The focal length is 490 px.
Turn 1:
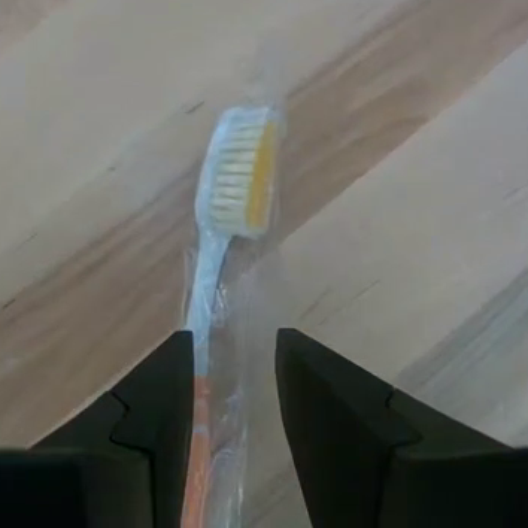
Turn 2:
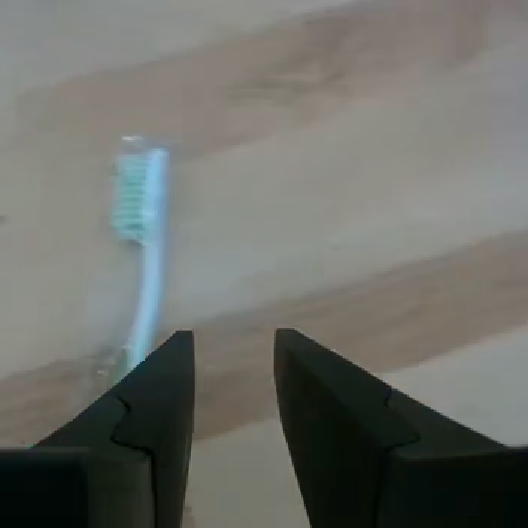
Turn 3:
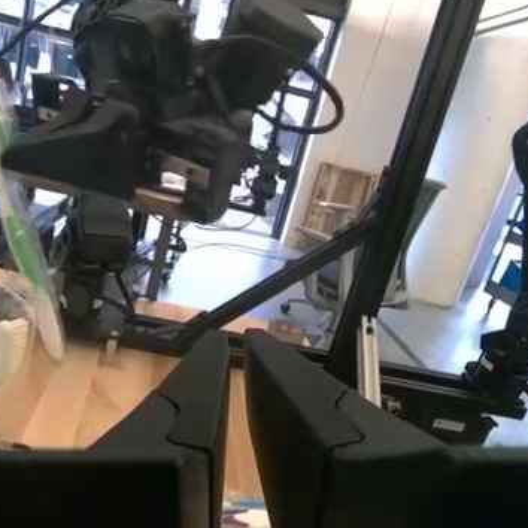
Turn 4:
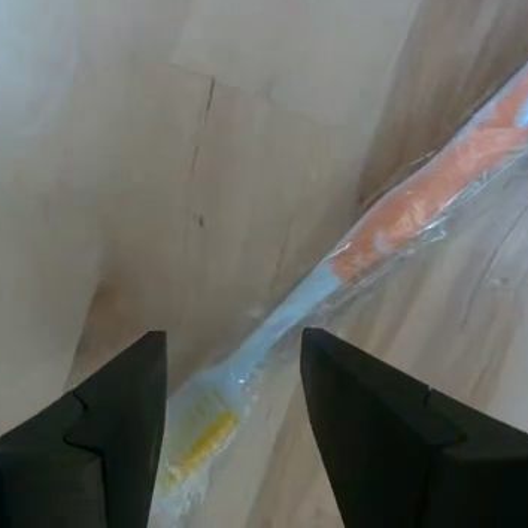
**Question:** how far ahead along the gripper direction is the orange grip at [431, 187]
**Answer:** Roughly 15mm

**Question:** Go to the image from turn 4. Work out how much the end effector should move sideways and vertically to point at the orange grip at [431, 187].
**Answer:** 45mm to the right, 34mm up

